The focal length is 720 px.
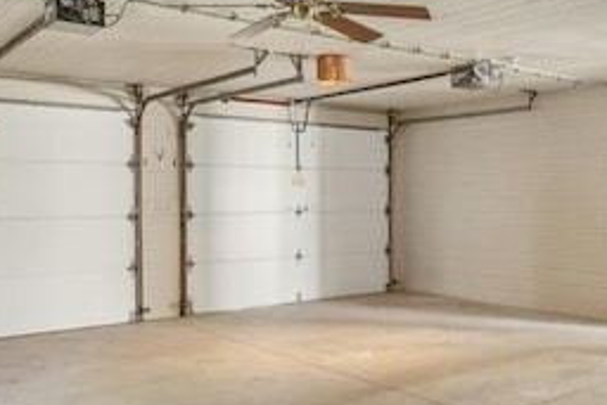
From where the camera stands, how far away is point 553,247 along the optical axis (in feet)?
26.6

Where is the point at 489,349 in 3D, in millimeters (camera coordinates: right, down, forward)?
(1681, 1322, 6170)

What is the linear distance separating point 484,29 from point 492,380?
268 cm

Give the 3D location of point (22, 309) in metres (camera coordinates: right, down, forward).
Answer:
(-2.75, 1.11, 7.91)

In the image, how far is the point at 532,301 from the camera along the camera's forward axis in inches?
330

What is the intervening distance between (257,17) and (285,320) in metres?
3.93

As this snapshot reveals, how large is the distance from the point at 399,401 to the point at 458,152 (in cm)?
536

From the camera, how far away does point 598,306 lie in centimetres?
755

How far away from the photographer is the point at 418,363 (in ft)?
18.9

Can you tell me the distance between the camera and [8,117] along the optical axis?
792 cm

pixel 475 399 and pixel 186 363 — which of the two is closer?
pixel 475 399

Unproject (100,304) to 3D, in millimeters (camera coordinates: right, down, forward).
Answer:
(-2122, 1137, 8360)

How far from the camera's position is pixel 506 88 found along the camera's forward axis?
27.2ft

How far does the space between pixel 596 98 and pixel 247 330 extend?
459 cm

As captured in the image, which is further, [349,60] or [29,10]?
[349,60]

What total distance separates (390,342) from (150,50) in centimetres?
335

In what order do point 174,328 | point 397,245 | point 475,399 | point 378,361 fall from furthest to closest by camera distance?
point 397,245, point 174,328, point 378,361, point 475,399

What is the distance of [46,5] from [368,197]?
5.95 meters

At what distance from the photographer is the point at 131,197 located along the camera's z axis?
856 cm

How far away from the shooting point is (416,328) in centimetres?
738

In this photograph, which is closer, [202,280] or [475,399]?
[475,399]

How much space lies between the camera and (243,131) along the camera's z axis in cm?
929

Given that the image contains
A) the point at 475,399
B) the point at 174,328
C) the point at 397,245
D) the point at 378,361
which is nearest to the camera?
the point at 475,399
